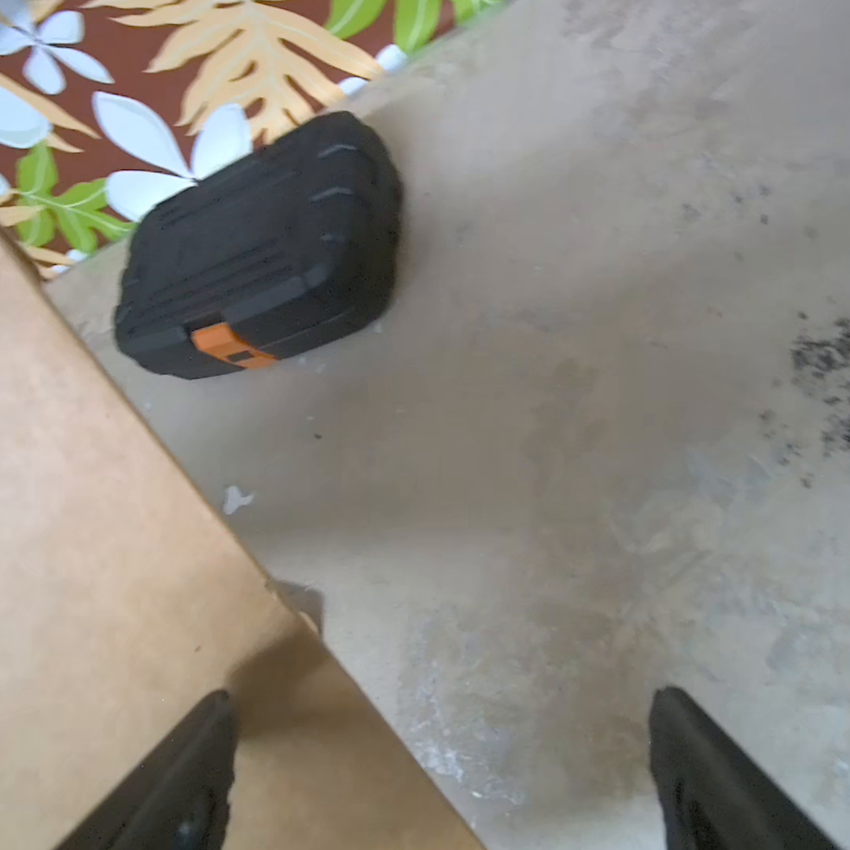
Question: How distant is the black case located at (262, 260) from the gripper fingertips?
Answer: about 12.8 inches

